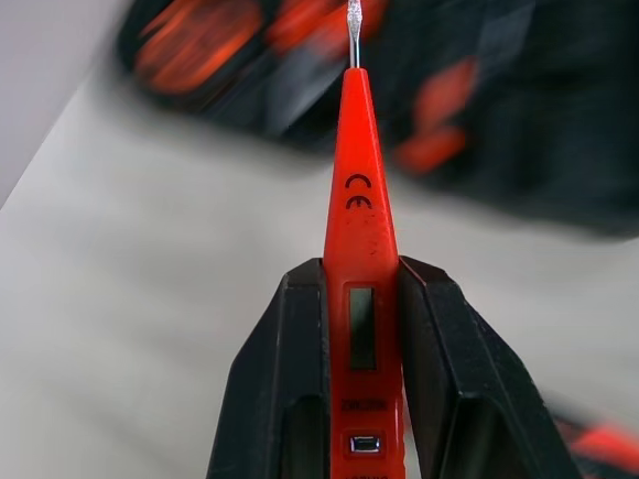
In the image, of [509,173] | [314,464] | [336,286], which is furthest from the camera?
[509,173]

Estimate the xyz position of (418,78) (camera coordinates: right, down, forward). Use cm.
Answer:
(4.5, -7.4, 20.0)

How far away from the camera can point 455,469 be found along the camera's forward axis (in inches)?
2.50

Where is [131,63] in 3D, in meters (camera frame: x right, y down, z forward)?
(-0.096, -0.090, 0.224)

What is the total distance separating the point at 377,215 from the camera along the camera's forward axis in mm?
92

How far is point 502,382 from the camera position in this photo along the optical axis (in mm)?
60

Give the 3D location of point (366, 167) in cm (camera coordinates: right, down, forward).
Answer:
(1.0, -1.5, 9.4)

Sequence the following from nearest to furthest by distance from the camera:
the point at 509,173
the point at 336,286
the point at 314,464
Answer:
the point at 314,464, the point at 336,286, the point at 509,173

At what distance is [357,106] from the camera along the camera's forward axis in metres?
0.097

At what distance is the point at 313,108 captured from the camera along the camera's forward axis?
20.2 centimetres

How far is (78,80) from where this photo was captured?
23.2cm

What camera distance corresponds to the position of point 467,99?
199mm

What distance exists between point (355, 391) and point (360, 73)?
70 mm

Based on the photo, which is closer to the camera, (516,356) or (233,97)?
(516,356)

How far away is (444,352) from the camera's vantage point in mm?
63

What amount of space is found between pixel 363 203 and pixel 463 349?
3.9cm

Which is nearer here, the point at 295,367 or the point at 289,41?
the point at 295,367

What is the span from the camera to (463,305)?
0.238 ft

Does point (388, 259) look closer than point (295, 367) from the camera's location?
No

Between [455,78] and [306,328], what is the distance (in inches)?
6.68

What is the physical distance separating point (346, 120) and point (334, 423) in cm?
6.4

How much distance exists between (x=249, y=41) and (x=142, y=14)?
0.206 feet

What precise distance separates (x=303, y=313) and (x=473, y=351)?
2.7 cm
